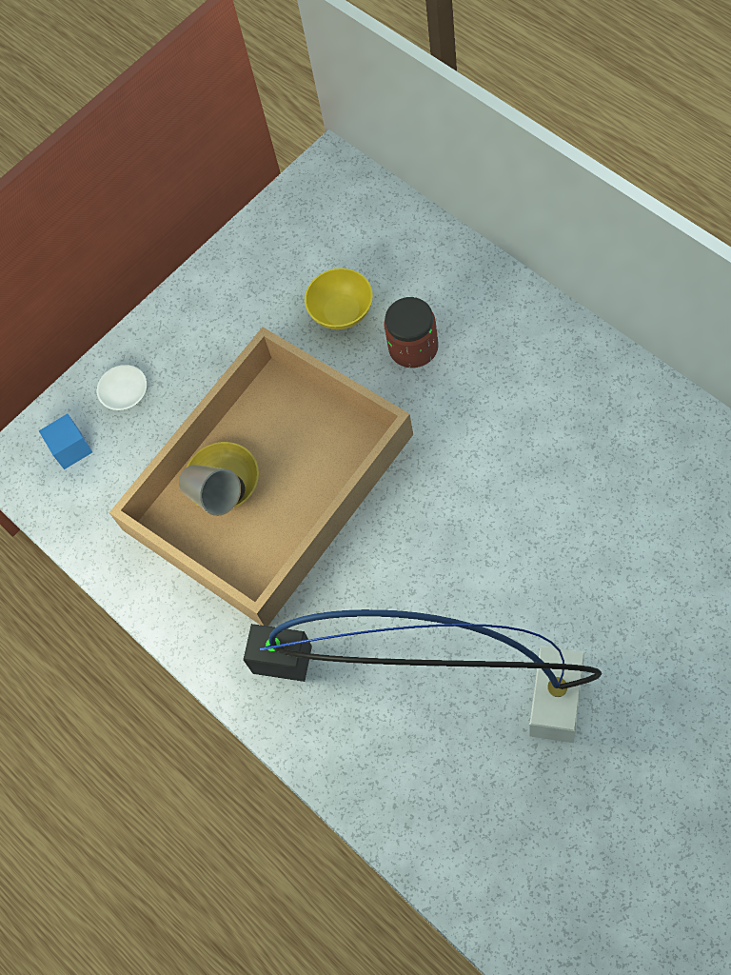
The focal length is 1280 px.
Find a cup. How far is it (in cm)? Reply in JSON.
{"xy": [210, 487], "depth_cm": 205.6}
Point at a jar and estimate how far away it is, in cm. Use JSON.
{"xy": [411, 332], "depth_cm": 206.7}
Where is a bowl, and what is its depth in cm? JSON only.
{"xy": [338, 298], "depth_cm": 222.1}
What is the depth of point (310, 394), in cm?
215.2
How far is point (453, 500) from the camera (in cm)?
204.9
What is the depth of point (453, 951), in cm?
240.7
